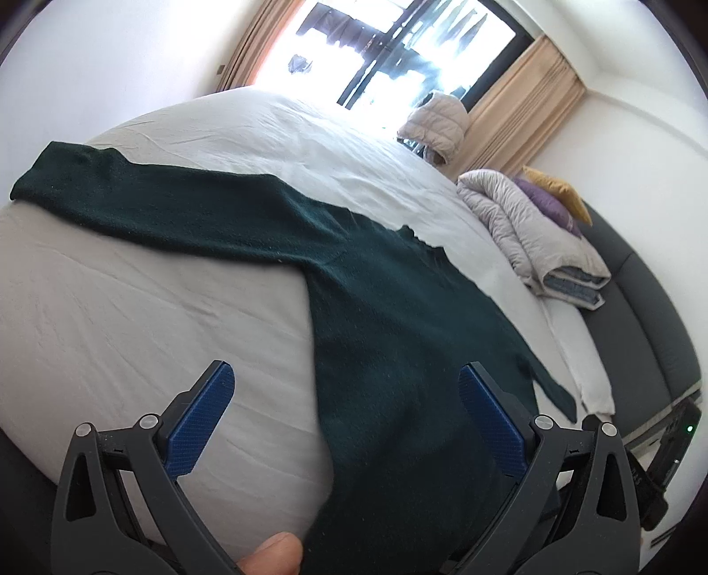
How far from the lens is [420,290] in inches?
15.15

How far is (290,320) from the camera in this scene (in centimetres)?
23.3

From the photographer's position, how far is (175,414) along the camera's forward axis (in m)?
0.067

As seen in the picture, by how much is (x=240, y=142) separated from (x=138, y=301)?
33.7 cm

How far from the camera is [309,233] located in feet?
1.008

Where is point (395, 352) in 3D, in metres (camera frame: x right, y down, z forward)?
(0.049, 0.070, 0.268)

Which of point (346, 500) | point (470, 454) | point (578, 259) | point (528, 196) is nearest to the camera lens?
point (346, 500)

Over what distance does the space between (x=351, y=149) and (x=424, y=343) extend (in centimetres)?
63.5

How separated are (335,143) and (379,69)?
80.22 inches

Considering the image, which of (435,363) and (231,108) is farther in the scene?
(231,108)

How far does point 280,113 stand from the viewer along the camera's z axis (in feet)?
1.997

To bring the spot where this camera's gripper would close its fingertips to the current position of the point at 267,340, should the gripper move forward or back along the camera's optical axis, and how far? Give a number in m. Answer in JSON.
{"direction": "forward", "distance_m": 0.080}

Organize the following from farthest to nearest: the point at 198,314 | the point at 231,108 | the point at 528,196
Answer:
1. the point at 528,196
2. the point at 231,108
3. the point at 198,314

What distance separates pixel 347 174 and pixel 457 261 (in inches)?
12.82

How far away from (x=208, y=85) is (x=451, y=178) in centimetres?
230.4

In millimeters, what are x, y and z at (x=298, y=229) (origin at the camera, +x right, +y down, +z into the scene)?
(-54, -60, 300)

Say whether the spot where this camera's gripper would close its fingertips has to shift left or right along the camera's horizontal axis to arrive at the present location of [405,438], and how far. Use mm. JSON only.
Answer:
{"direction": "right", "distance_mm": 50}

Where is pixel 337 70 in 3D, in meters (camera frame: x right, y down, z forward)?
(-0.121, -2.763, 2.742)

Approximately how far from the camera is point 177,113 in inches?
13.03

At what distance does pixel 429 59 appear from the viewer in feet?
7.332

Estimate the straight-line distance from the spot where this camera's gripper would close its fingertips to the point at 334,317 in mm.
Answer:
124

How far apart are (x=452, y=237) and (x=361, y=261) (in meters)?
0.476

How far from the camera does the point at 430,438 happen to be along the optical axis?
21.7 centimetres

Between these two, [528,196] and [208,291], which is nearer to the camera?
[208,291]

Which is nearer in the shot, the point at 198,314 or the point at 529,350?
the point at 198,314

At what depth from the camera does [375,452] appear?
0.181m

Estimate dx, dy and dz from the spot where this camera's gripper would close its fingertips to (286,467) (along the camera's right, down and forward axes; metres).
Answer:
(-0.041, 0.092, 0.023)
